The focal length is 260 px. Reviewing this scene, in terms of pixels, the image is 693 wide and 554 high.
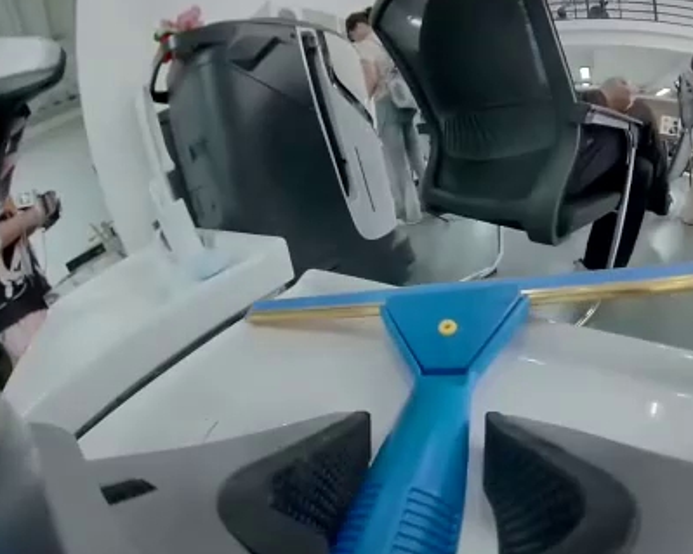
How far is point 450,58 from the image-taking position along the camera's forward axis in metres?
0.454

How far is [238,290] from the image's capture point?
1.069ft

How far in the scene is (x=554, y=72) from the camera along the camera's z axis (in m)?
0.299

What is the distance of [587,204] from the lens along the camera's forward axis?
42.4cm

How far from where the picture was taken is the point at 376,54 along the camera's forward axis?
4.580ft

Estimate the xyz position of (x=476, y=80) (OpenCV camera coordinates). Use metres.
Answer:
(0.254, -0.435, 0.447)

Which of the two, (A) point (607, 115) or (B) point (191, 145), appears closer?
(A) point (607, 115)

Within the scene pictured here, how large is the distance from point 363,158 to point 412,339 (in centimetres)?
98.0

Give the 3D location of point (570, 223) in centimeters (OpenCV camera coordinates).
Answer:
(45.5, -11.9, 41.2)

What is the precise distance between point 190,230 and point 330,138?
0.564 m

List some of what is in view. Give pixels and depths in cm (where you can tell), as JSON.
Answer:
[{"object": "squeegee", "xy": [436, 342], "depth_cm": 11.6}, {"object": "white table", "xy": [240, 382]}]

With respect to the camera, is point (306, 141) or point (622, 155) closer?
point (622, 155)

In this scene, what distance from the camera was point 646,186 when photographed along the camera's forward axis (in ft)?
1.509

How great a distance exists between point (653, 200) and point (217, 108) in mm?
1455

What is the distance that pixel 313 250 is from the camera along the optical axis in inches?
35.42

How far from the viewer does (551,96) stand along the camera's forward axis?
13.19 inches

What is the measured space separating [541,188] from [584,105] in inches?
7.20

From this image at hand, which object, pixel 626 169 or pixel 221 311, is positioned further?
pixel 626 169
